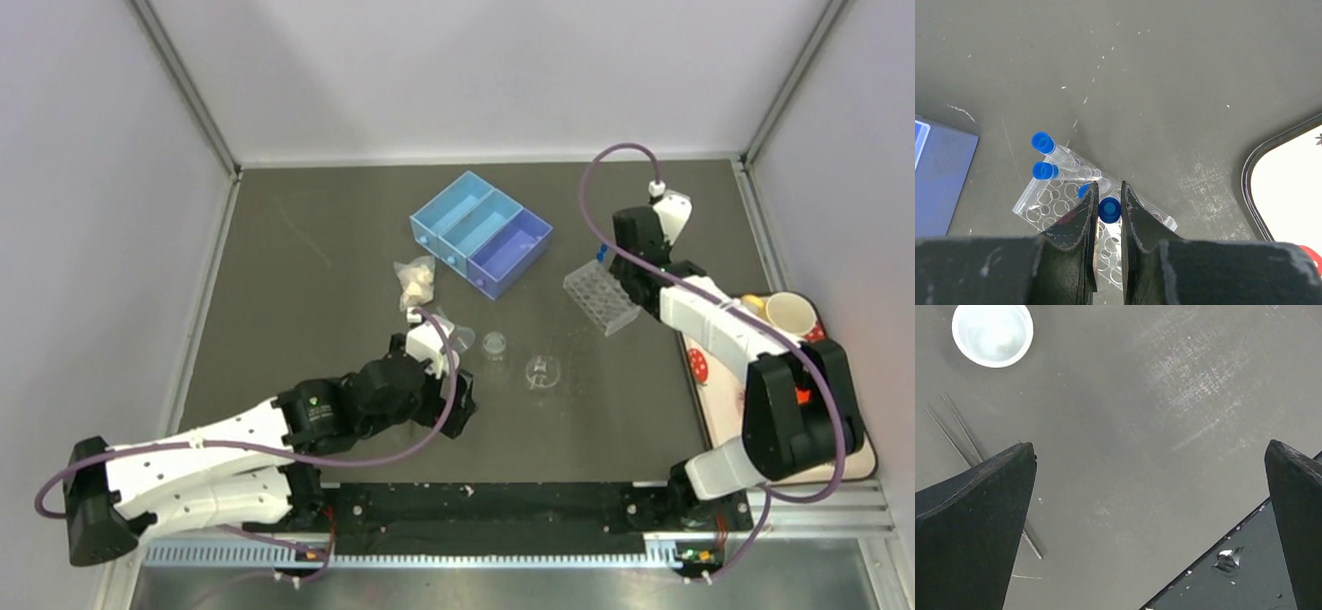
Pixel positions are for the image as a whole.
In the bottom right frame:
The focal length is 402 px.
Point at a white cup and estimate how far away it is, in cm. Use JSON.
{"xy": [993, 327], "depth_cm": 24.0}
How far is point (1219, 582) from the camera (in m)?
0.28
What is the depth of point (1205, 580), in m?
0.28
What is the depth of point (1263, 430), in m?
0.30
